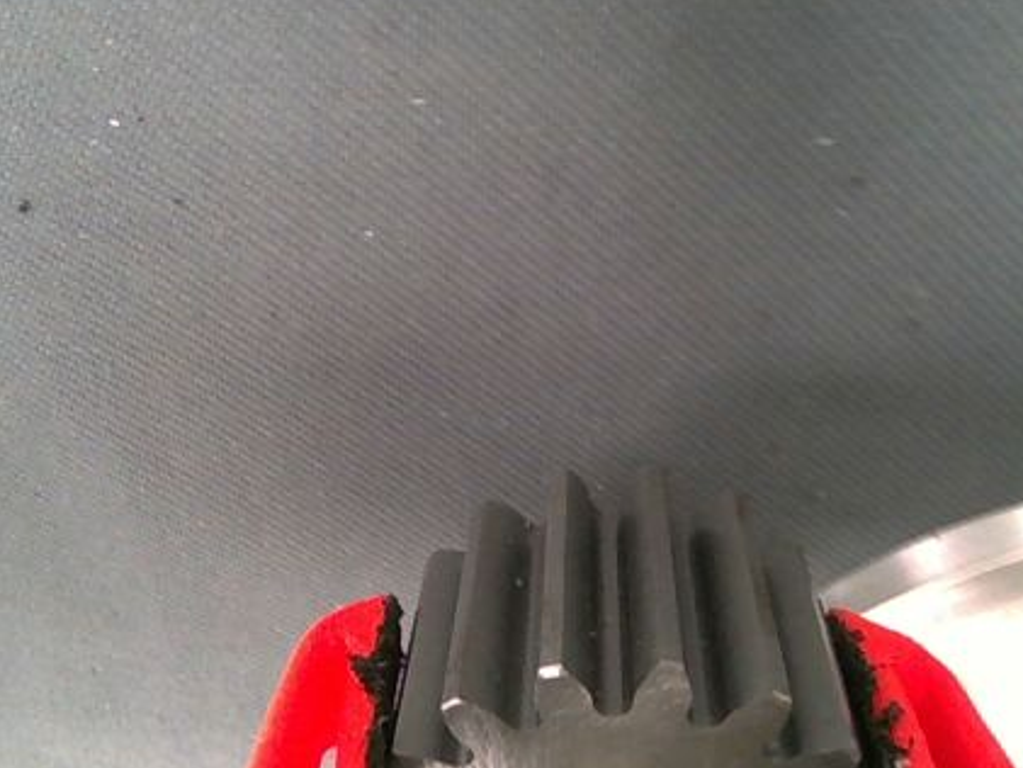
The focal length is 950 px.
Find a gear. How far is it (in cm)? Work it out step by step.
Position in the image: (628, 740)
Edge pixels: (399, 722), (846, 709)
Apparent span = sqrt((846 - 399)^2 + (722 - 709)^2) = 447 px
Physical span ≈ 3.7 cm
Depth = focal length * physical span / apparent span = 950 * 3.7 / 447 = 7.9 cm
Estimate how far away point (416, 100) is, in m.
0.09
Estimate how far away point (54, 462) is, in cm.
12.0
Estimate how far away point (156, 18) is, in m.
0.09
